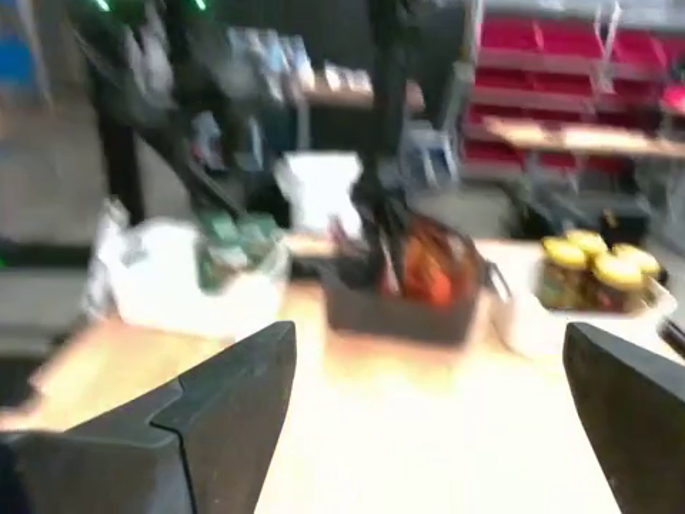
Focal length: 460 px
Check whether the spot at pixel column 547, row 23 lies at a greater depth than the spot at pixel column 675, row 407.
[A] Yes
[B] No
[A] Yes
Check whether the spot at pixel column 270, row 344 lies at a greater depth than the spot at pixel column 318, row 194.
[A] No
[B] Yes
[A] No
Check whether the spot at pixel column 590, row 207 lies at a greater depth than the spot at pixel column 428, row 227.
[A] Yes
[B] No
[A] Yes
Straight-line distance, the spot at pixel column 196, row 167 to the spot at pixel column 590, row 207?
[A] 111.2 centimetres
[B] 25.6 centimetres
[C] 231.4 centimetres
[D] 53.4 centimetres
[C] 231.4 centimetres
